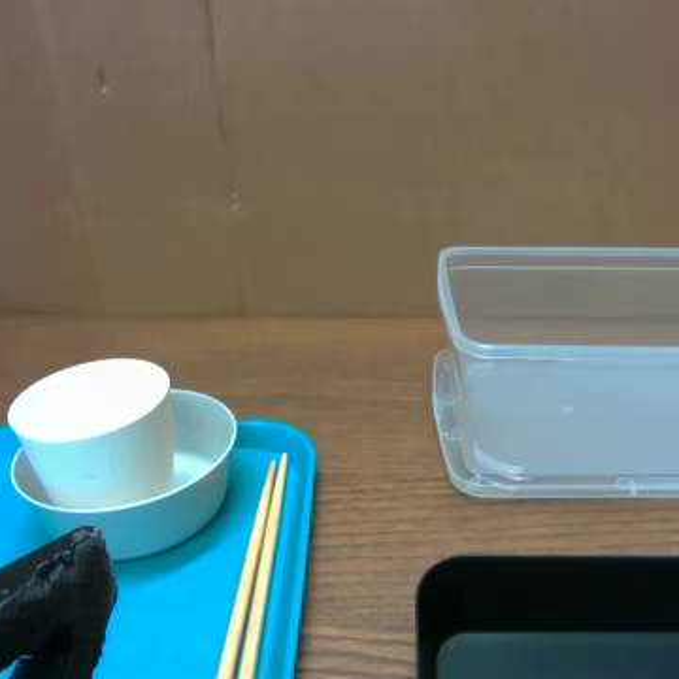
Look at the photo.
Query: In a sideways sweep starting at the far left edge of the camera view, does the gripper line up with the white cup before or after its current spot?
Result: before
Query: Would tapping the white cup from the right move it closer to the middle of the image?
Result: no
